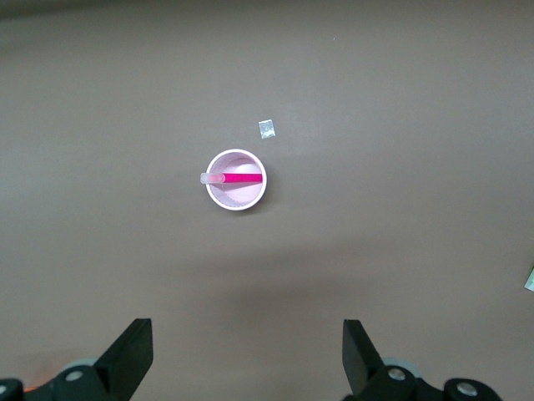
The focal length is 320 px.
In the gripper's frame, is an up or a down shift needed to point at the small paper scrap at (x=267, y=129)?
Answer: It's up.
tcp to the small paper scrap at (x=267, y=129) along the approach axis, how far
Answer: Estimated 41.1 cm.
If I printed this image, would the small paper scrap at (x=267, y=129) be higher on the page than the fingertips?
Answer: Yes.
